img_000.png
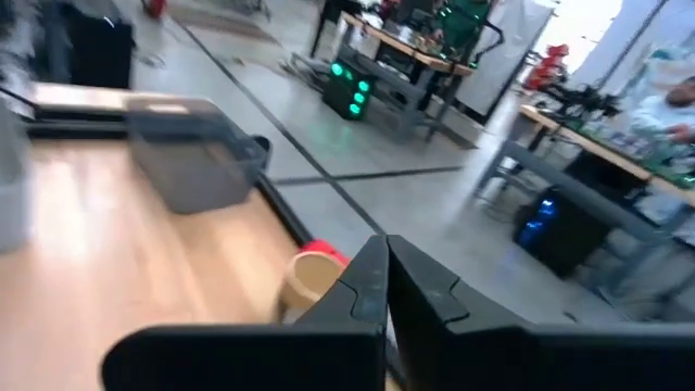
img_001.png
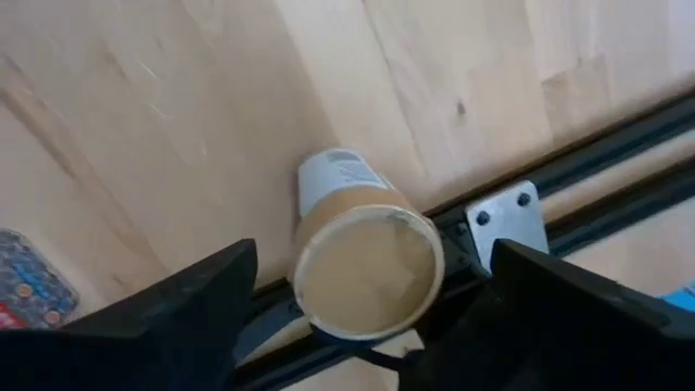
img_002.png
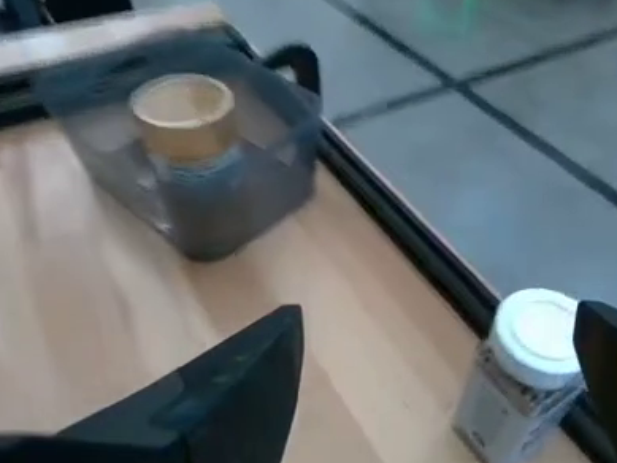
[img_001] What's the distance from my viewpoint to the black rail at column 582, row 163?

In camera coordinates, the black rail at column 582, row 163 has a depth of 0.24m.

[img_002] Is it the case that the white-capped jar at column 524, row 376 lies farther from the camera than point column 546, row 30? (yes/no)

no

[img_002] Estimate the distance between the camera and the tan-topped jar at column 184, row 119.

The distance between the lens and the tan-topped jar at column 184, row 119 is 0.33m.

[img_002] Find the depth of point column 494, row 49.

From where the picture was taken, point column 494, row 49 is about 2.48m away.

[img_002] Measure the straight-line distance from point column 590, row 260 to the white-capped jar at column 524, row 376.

Point column 590, row 260 and the white-capped jar at column 524, row 376 are 1.52m apart.

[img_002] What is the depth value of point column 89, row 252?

The distance between the camera and point column 89, row 252 comes out to 0.41m.

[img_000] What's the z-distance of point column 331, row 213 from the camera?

The z-distance from the camera to point column 331, row 213 is 2.20m.

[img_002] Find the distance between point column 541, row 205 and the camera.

The z-distance from the camera to point column 541, row 205 is 1.69m.

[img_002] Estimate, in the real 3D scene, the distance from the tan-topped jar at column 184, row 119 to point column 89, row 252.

A string stretched from the tan-topped jar at column 184, row 119 to point column 89, row 252 would measure 0.15m.

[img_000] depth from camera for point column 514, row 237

In camera coordinates, point column 514, row 237 has a depth of 2.85m.

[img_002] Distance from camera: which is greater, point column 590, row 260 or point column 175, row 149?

Between point column 175, row 149 and point column 590, row 260, the one that lies farther from the camera is point column 590, row 260.

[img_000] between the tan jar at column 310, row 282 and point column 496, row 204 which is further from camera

Given the tan jar at column 310, row 282 and point column 496, row 204, the farther one from the lens is point column 496, row 204.

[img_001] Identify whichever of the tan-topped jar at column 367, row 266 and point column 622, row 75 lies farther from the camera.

Out of the tan-topped jar at column 367, row 266 and point column 622, row 75, the one further from the camera is point column 622, row 75.

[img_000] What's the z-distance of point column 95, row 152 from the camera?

Point column 95, row 152 has a depth from the camera of 0.52m.

